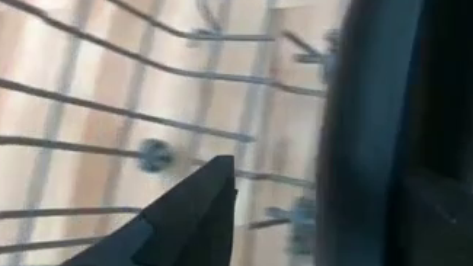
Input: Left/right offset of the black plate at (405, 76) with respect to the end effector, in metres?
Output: right by 0.018
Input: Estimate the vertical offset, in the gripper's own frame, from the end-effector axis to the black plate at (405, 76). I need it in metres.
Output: up by 0.026
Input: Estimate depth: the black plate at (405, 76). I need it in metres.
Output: 0.093
